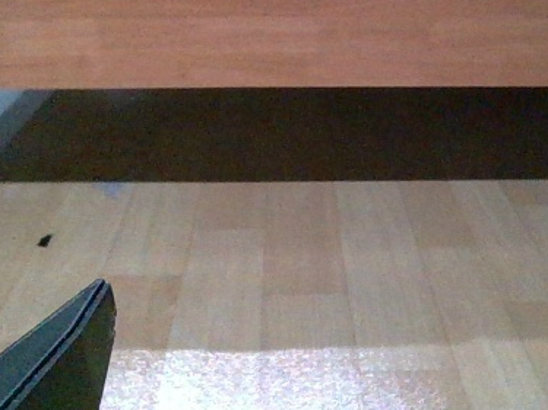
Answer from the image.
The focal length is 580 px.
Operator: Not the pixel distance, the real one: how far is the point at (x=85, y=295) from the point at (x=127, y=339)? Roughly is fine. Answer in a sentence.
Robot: The actual distance between the point at (x=85, y=295) and the point at (x=127, y=339) is close to 76 cm.
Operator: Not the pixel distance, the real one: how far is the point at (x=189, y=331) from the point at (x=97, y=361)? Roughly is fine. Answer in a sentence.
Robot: The actual distance between the point at (x=189, y=331) and the point at (x=97, y=361) is close to 76 cm.
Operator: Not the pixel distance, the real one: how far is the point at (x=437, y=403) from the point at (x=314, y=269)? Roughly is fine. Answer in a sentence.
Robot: The actual distance between the point at (x=437, y=403) and the point at (x=314, y=269) is close to 29 cm.
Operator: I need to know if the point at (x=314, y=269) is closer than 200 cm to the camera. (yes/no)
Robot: Yes
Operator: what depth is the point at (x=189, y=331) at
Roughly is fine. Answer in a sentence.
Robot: The photo places the point at (x=189, y=331) at a depth of 83 cm.
